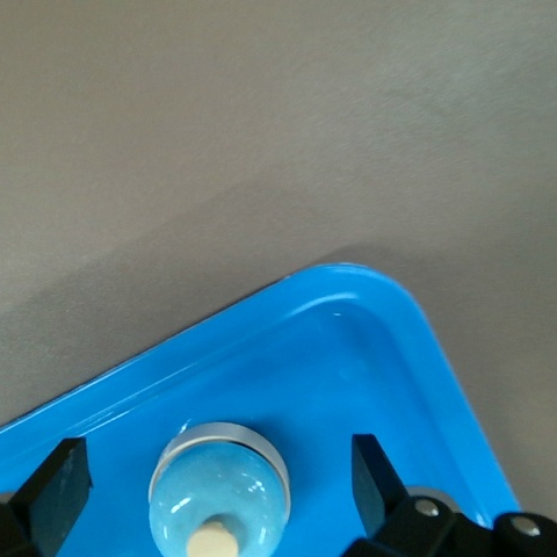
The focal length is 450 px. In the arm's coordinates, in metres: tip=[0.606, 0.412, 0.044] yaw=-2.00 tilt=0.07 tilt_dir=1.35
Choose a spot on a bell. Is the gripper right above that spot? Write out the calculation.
Bell: pixel (219, 500)
Spot straight below the gripper: (230, 396)
Error right in the image ≈ -0.002 m
Error up in the image ≈ -0.032 m
Image right, in the arm's axes = (cos(yaw), sin(yaw)) = (cos(-2.00), sin(-2.00)) = (-0.416, -0.909)
Image up, in the arm's axes = (-sin(yaw), cos(yaw)) = (0.909, -0.416)
Move = error right · image right + error up · image up = -0.002 · (-0.416, -0.909) + (-0.032) · (0.909, -0.416) = (-0.028, 0.015) m
New position = tip + move = (0.606, 0.412) + (-0.028, 0.015) = (0.578, 0.427) m
Distance to move = √((-0.028)² + 0.015²) = 0.032 m
Lined up (within 0.02 m)? 0.032 ≥ 0.02, so no
